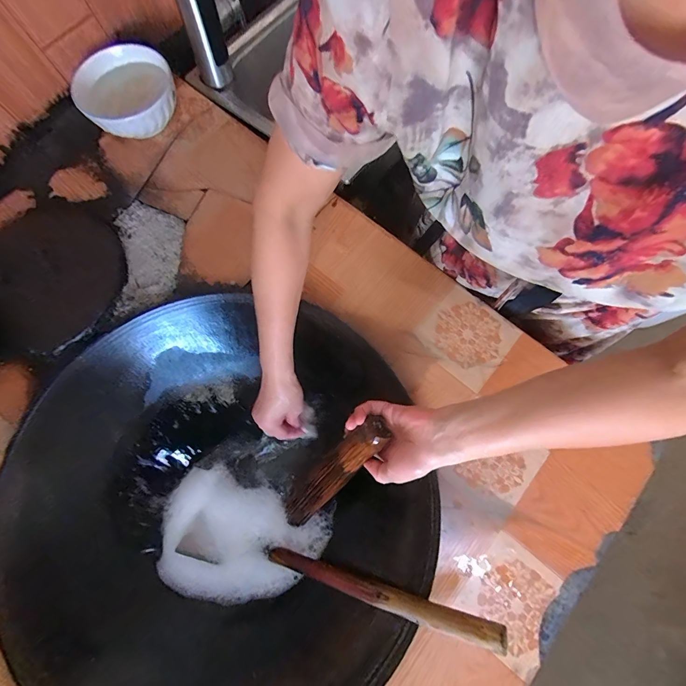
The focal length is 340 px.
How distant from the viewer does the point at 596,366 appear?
12.38 inches

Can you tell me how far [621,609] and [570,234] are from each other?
4.507 ft

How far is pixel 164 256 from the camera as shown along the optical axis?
52.7cm

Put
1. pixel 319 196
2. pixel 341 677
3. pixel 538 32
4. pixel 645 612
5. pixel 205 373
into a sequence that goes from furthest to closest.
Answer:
1. pixel 645 612
2. pixel 205 373
3. pixel 341 677
4. pixel 319 196
5. pixel 538 32

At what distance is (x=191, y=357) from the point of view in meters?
0.560

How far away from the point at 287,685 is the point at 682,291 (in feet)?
1.885

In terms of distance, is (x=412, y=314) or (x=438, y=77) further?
(x=412, y=314)

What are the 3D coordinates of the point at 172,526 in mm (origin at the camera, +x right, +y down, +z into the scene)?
(-263, 283, 532)

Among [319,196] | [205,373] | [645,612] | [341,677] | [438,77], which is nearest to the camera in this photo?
[438,77]

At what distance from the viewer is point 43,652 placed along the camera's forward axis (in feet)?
1.366

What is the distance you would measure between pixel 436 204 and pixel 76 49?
0.649m

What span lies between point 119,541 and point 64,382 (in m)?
0.245

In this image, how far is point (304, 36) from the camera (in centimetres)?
22.5

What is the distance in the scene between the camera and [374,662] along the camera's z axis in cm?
41.0

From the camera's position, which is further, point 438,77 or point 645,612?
point 645,612

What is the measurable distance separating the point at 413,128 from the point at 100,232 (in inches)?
21.43

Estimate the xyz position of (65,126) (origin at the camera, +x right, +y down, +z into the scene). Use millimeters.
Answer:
(-479, -374, 595)

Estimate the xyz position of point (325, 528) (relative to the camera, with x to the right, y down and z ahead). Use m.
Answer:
(-0.028, 0.288, 0.536)

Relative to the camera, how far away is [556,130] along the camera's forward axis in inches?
7.54

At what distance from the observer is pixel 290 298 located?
43.2cm

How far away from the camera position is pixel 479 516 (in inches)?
17.65

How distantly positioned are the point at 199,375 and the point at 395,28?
0.520 metres
